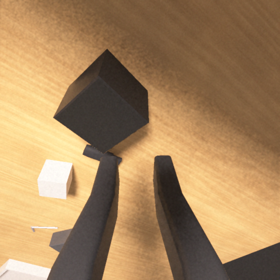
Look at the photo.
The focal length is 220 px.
[request] Assess if the cube at (x=55, y=179) is at a larger distance from the camera than the block at (x=104, y=104). Answer yes or no.
[reply] yes
[request] So how far away from us is the USB stick at (x=97, y=154) in this picture? Reply in plain English.
[reply] The depth is 10.2 in.
[request] What depth would a depth sensor at the camera report for the spot at (x=71, y=141)? Reply in plain English.
[reply] Somewhere near 10.2 in.
